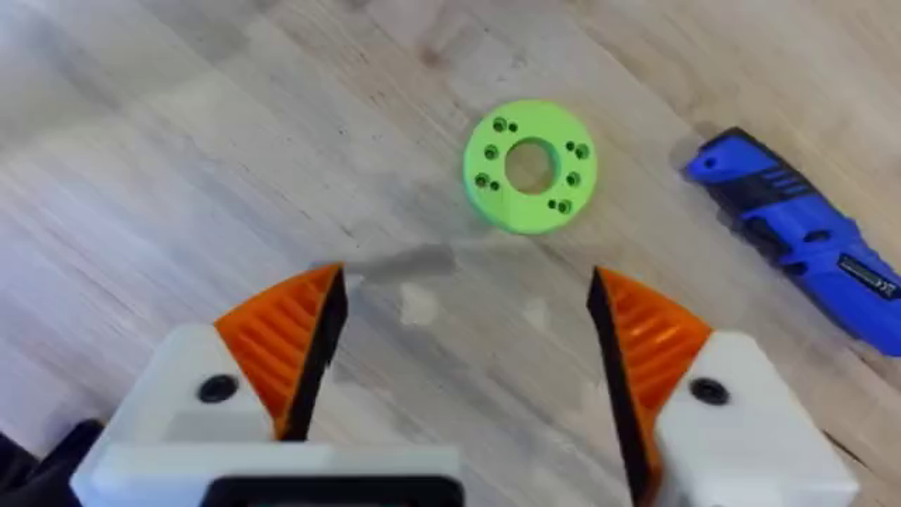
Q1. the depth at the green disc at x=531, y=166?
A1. 35.2cm, roughly.

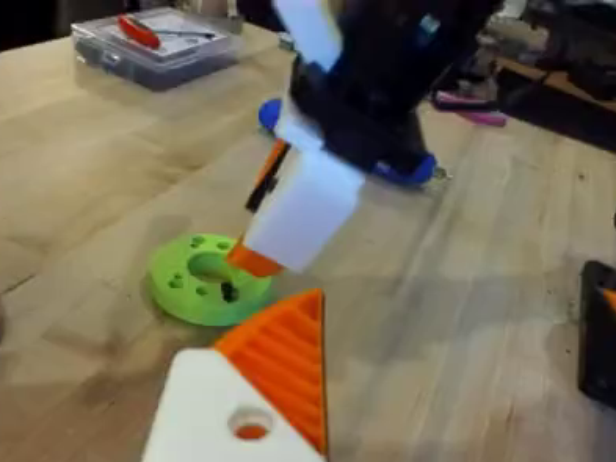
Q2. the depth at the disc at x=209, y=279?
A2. 42.9cm, roughly.

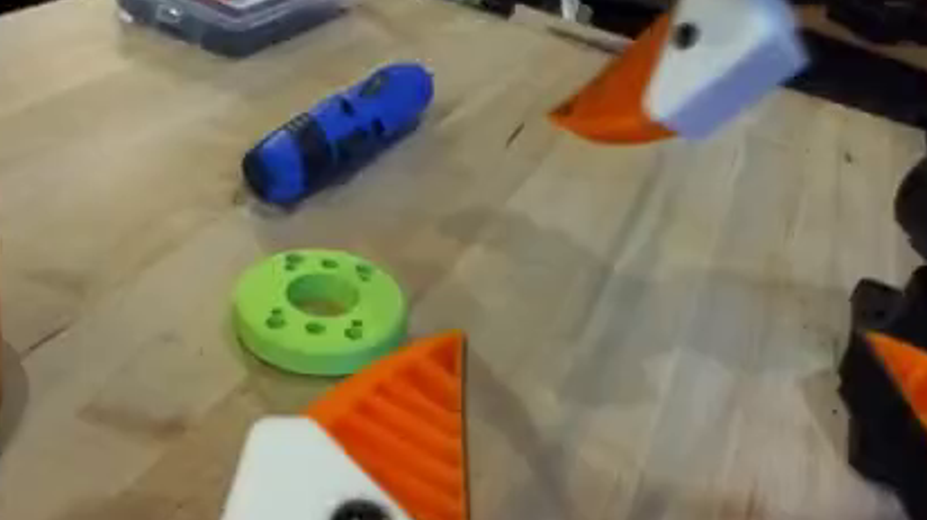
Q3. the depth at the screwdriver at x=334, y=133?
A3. 54.2cm, roughly.

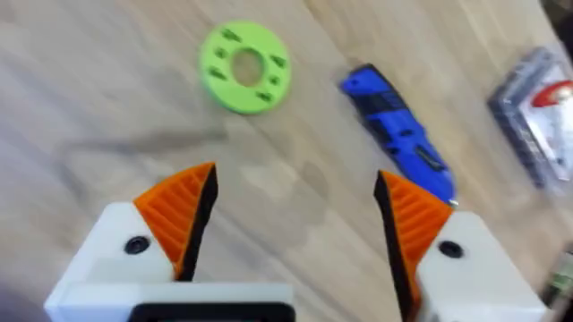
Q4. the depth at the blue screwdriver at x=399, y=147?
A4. 37.8cm, roughly.

